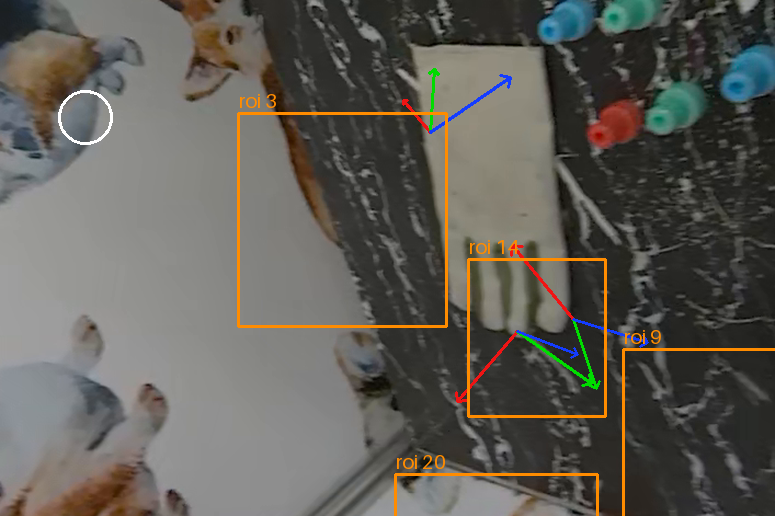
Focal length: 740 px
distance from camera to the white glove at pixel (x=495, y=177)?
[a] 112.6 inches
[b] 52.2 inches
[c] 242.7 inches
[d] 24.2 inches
d

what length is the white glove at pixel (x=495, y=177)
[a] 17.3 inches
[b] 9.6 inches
b

